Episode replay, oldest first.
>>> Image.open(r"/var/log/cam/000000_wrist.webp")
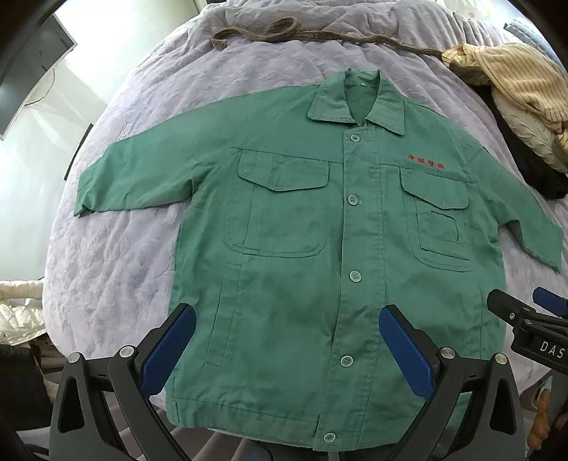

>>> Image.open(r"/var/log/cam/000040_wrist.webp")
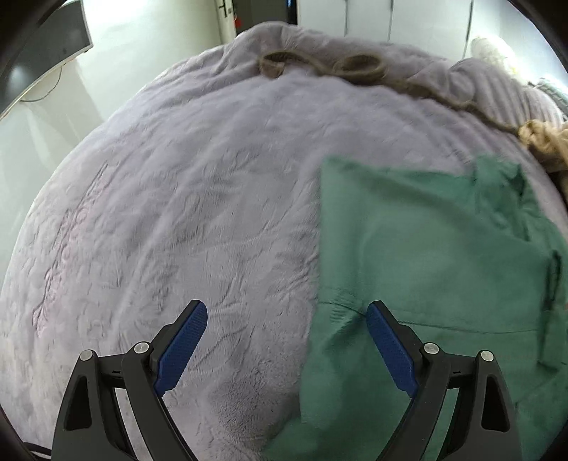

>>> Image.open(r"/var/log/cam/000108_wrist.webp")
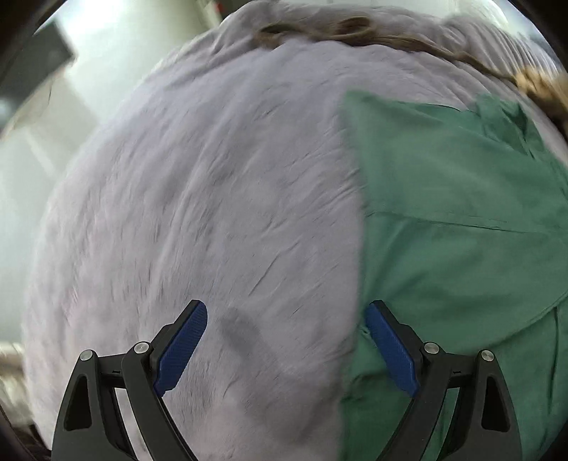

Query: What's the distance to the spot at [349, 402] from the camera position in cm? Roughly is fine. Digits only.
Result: 9
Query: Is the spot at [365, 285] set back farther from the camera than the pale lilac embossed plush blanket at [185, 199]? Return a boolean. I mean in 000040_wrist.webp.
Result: False
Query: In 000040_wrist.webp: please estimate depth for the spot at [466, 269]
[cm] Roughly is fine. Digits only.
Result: 13
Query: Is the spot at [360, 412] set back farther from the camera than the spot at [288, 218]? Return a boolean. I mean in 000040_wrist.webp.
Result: False
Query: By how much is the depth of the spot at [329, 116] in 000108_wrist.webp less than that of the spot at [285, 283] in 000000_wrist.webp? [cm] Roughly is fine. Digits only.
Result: 9
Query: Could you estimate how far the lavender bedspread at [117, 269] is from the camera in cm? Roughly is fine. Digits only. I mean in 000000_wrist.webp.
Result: 30
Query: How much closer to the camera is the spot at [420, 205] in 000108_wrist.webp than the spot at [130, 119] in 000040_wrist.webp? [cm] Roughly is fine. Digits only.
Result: 18
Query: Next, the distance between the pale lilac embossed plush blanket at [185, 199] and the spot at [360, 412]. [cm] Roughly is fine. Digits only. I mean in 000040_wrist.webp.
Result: 20
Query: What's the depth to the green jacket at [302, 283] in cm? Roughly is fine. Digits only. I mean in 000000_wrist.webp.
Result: 26
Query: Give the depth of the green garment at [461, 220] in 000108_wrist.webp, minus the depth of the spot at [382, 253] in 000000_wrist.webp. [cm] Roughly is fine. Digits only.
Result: -14
